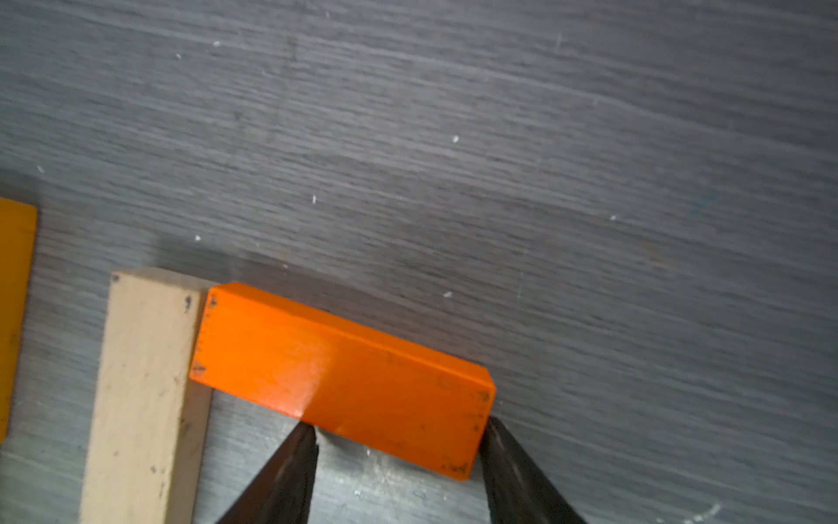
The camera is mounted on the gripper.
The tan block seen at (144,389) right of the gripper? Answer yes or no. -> no
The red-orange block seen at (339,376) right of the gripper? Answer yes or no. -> no
